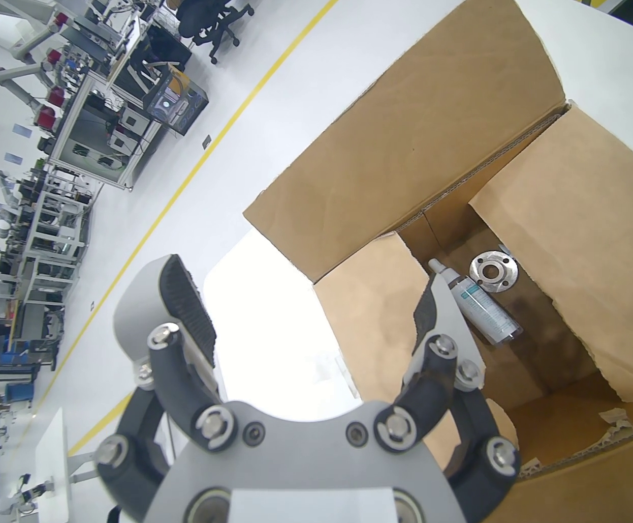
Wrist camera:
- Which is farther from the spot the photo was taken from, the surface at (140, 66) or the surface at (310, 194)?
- The surface at (140, 66)
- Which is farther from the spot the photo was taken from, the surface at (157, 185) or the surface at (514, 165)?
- The surface at (157, 185)
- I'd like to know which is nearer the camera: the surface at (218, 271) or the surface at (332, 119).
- The surface at (218, 271)
